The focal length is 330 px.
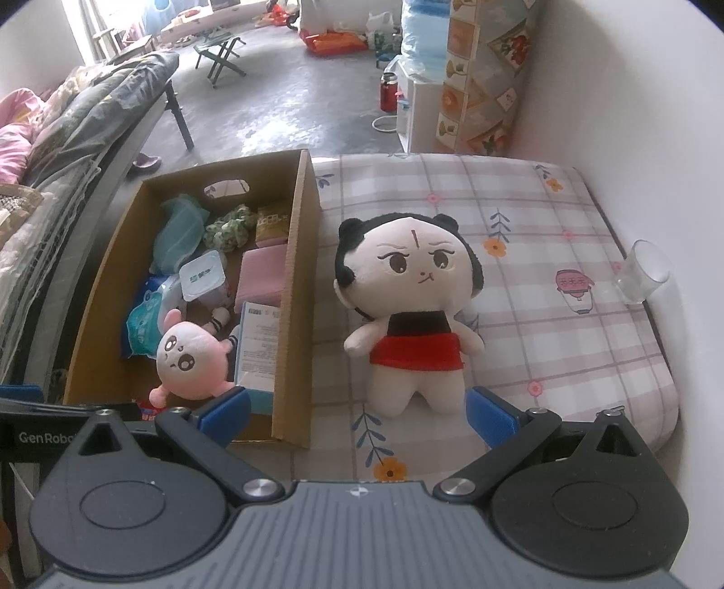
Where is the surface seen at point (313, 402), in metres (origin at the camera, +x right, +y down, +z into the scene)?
(-0.053, 0.104, 0.373)

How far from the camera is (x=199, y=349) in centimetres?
34.3

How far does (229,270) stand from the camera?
0.466 m

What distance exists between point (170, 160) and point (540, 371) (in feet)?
5.327

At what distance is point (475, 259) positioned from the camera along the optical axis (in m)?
0.354

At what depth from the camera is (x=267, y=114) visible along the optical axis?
1405 mm

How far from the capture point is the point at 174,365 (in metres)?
0.330

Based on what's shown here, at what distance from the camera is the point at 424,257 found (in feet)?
1.071

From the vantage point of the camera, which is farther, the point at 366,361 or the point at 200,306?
the point at 200,306

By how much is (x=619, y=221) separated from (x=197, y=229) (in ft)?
2.346

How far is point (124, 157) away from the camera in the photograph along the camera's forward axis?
85.0cm

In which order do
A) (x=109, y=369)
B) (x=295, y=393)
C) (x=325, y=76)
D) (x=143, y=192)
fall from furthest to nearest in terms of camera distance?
(x=325, y=76), (x=143, y=192), (x=109, y=369), (x=295, y=393)

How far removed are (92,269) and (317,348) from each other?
117.4 cm

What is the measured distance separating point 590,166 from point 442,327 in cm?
51.0

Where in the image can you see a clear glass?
(643,272)

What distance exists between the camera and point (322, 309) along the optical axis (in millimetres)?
427

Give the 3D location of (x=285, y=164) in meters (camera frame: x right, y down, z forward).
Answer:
(-0.105, -0.205, 0.439)

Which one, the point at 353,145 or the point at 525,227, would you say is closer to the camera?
the point at 525,227
